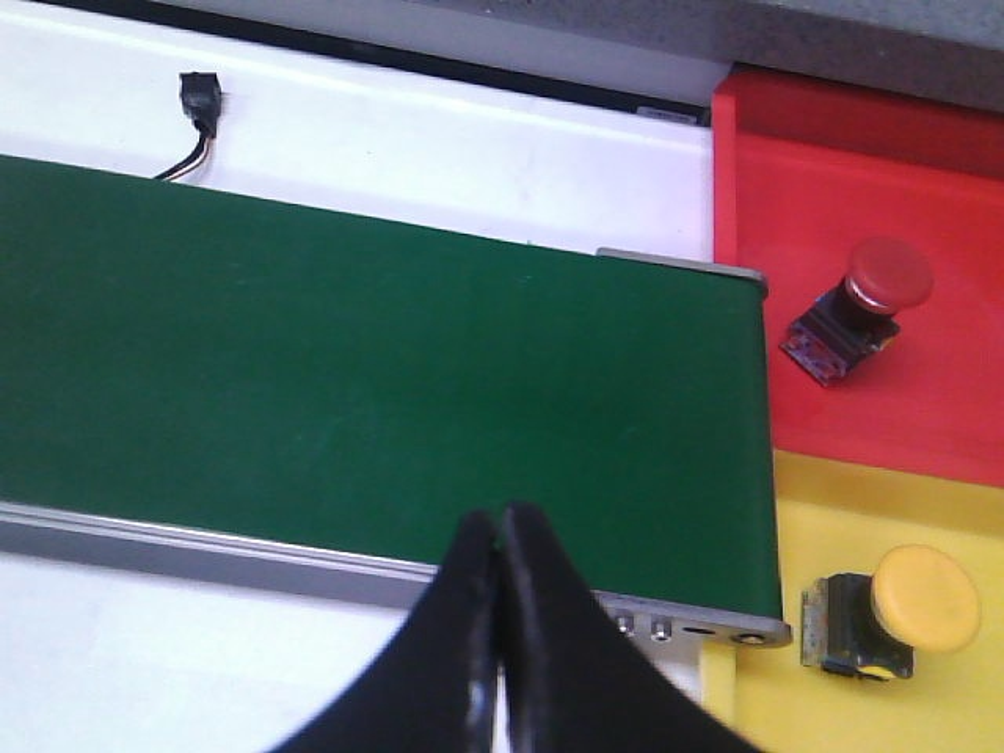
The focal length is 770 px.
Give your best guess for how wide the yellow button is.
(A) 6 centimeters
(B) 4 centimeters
(B) 4 centimeters
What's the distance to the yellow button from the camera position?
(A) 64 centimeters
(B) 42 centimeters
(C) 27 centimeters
(C) 27 centimeters
